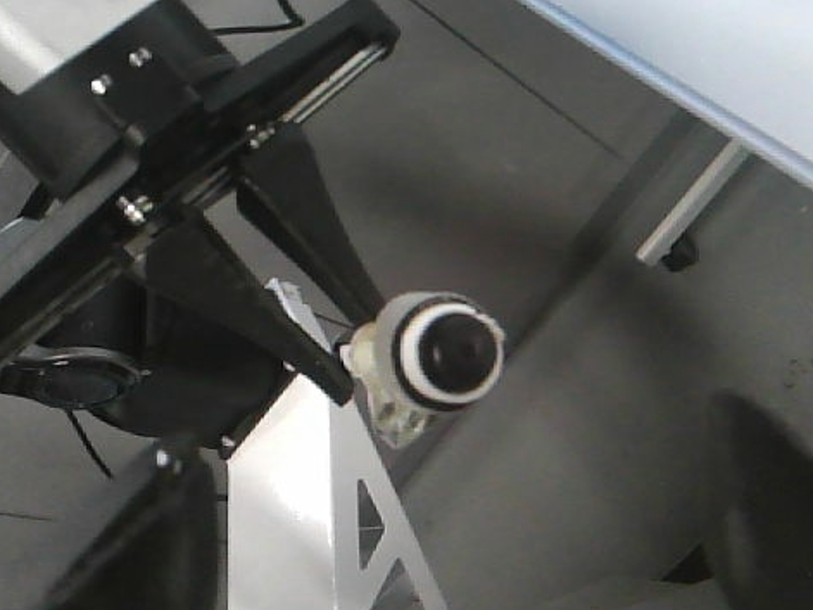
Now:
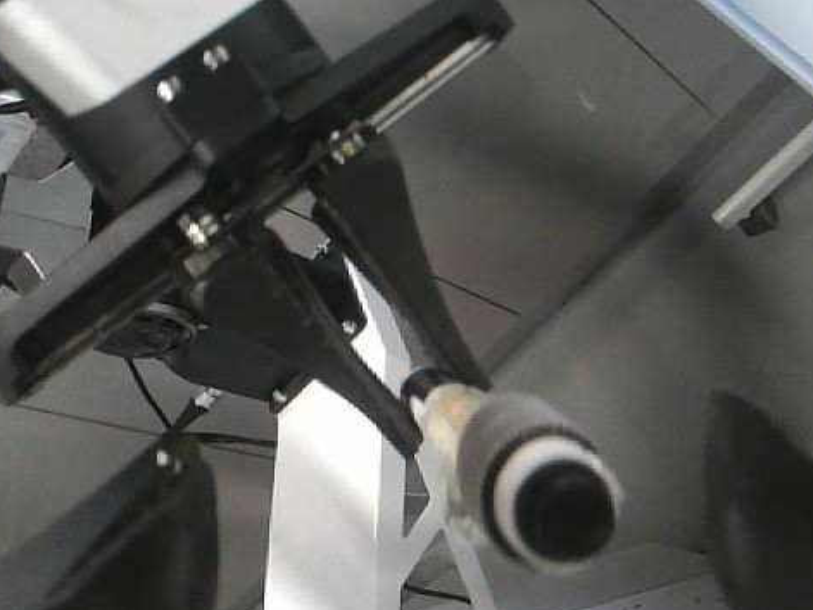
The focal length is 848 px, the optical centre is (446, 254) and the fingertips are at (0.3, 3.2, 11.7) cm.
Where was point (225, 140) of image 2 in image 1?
[153, 124]
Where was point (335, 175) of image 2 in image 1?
[254, 155]
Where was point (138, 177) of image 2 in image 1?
[79, 164]
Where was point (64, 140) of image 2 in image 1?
[9, 141]
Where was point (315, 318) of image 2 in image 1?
[247, 283]
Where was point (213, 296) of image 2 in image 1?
[150, 259]
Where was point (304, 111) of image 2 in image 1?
[221, 104]
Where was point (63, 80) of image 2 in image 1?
[11, 58]
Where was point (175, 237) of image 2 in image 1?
[115, 223]
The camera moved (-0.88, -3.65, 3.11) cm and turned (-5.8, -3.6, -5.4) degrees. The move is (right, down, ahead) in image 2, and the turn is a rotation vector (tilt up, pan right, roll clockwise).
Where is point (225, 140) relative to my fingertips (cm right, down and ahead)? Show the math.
In image 1: (153, 124)
Lens distortion: small
Without the rotation = (153, 124) rotated by (5.8, 3.6, 5.4) degrees = (223, 13)
Shift in y = 13 - 140 = -127 px
Pixels from centre = 13 - 254 = -241 px
Depth = (focal length * move down - pixels from centre * move ahead) / shift = (848 * (-3.65) - (-241) * 3.11) / (-127) = (-3095.2 - (-749.51)) / (-127) = -2345.69 / (-127) = 18.5 cm
Right of the camera = (x - centre x) * depth / focal length = (225 - 446) * 18.5 / 848 = -4.8 cm
Down from the camera = (y - centre y) * depth / focal length = (140 - 254) * 18.5 / 848 = -2.5 cm
From the fingertips = (right, down, depth) - fingertips = (-4.8, -2.5, 18.5) - (0.3, 3.2, 11.7) = (-5.1, -5.7, 6.8) cm
Between the fingers? no
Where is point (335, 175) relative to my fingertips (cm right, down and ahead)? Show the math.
In image 1: (254, 155)
Lens distortion: small
Without the rotation = (254, 155) rotated by (5.8, 3.6, 5.4) degrees = (321, 53)
Shift in y = 53 - 175 = -122 px
Pixels from centre = 53 - 254 = -201 px
Depth = (focal length * move down - pixels from centre * move ahead) / shift = (848 * (-3.65) - (-201) * 3.11) / (-122) = (-3095.2 - (-625.11)) / (-122) = -2470.09 / (-122) = 20.2 cm
Right of the camera = (x - centre x) * depth / focal length = (335 - 446) * 20.2 / 848 = -2.6 cm
Down from the camera = (y - centre y) * depth / focal length = (175 - 254) * 20.2 / 848 = -1.9 cm
From the fingertips = (right, down, depth) - fingertips = (-2.6, -1.9, 20.2) - (0.3, 3.2, 11.7) = (-2.9, -5.1, 8.5) cm
Between the fingers? no
